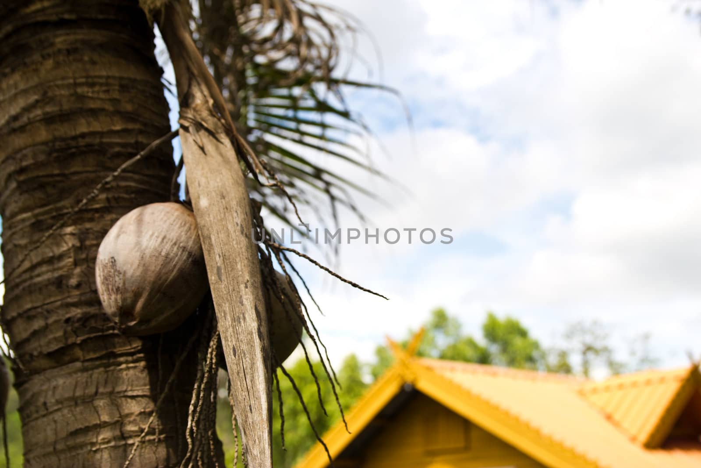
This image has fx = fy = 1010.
<question>Measure the width of the brown coconut at x=151, y=269 from the image. I need it in meters. Roughly is fine.</question>
<answer>0.2</answer>
<question>Estimate depth: the brown coconut at x=151, y=269. I need it in meters. Roughly is fine.</question>
<answer>1.7</answer>
